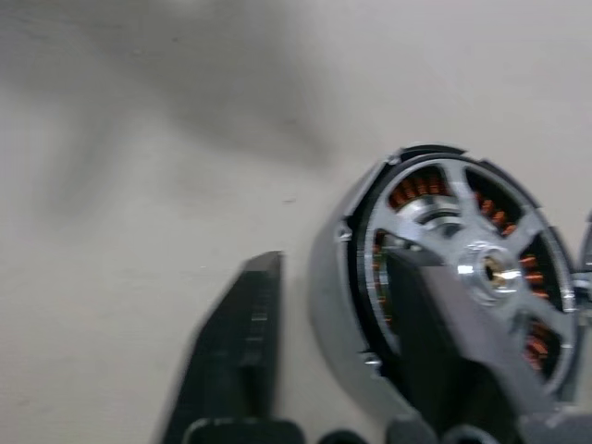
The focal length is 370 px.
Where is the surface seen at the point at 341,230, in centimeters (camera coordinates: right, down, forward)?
(1.5, 0.3, 10.7)

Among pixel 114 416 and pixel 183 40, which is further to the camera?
pixel 183 40

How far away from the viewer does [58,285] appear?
0.324 feet

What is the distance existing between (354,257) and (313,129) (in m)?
0.06

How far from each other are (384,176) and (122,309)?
85mm

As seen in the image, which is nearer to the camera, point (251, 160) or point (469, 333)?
point (469, 333)

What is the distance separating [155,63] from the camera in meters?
0.13

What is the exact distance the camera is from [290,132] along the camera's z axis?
0.444 feet

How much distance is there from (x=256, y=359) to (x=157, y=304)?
0.179ft

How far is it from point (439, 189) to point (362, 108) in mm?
50

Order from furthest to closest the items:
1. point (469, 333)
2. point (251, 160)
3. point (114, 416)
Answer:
point (251, 160)
point (114, 416)
point (469, 333)

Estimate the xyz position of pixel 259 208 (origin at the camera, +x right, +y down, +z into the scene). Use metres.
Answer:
(-0.011, -0.004, 0.122)

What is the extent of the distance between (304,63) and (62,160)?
95 mm

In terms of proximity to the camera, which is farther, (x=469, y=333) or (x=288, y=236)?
(x=288, y=236)

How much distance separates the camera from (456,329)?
0.06m

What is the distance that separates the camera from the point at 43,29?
120 millimetres

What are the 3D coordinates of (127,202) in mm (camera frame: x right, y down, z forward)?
(-50, -6, 111)

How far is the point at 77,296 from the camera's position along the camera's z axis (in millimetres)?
99

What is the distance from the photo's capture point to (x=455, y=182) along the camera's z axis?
11.8 cm

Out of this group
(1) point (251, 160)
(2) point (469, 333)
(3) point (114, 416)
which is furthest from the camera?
(1) point (251, 160)

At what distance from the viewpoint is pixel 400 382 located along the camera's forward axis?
9.1 centimetres

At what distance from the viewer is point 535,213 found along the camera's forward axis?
0.406 ft

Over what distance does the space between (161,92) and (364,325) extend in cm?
10.1
